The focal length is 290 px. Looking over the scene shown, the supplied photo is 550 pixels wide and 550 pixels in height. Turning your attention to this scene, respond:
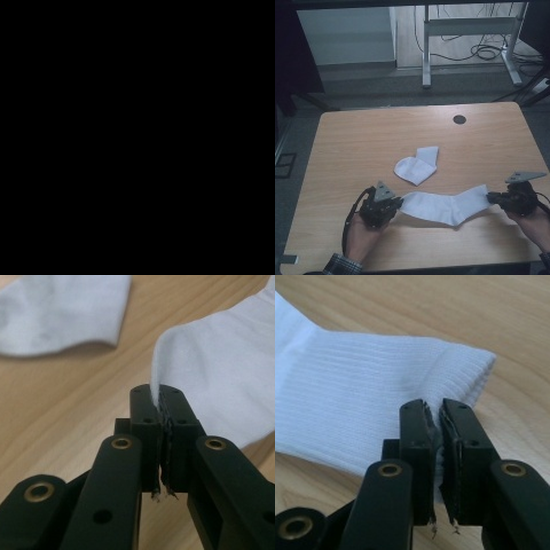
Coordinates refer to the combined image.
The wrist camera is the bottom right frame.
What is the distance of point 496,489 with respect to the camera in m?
0.068

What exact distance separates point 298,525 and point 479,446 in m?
0.048

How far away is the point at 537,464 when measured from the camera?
140 millimetres

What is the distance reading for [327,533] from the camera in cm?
5.7

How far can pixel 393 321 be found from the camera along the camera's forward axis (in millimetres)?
193

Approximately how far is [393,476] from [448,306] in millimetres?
153

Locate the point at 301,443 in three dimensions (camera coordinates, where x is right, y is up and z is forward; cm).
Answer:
(-5.3, -1.5, 13.7)

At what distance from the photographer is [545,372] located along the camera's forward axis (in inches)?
6.28

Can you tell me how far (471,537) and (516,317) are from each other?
13.0 centimetres

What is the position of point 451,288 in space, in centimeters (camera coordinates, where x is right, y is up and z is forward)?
(2.7, 8.6, 19.8)

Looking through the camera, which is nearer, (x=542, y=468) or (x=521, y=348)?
(x=542, y=468)

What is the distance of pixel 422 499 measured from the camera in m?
0.079

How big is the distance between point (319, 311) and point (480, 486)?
18.4cm

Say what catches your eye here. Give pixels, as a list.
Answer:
- ribbed cuff [393, 390]

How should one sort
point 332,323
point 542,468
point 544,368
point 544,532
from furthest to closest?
point 332,323 > point 544,368 > point 542,468 > point 544,532

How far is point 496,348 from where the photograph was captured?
0.562ft

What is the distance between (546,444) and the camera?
143mm

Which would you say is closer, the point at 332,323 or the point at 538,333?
the point at 538,333
